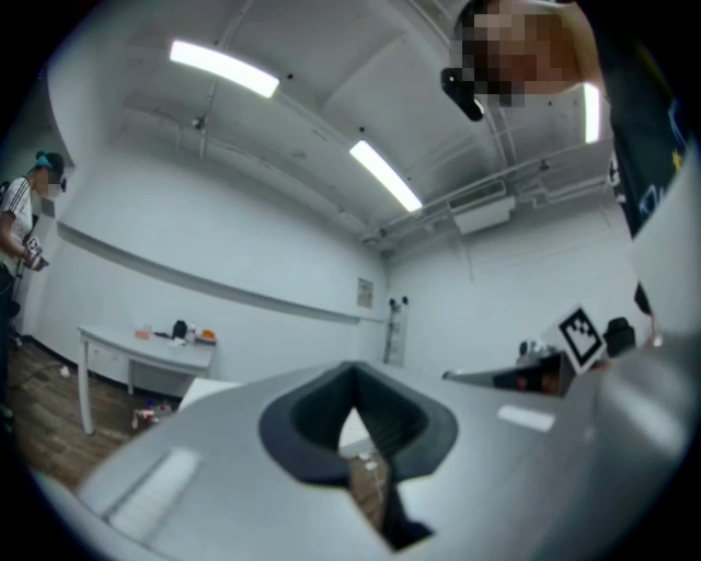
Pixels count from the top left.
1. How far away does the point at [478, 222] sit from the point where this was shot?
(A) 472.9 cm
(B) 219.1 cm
B
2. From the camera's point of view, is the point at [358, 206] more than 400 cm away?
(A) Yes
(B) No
B
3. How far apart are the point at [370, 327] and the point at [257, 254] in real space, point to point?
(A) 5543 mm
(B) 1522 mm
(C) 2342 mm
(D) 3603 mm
C
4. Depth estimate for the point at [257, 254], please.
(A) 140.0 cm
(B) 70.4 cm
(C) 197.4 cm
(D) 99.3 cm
C
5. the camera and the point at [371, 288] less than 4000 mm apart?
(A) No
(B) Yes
B
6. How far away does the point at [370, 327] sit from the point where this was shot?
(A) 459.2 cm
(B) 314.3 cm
B
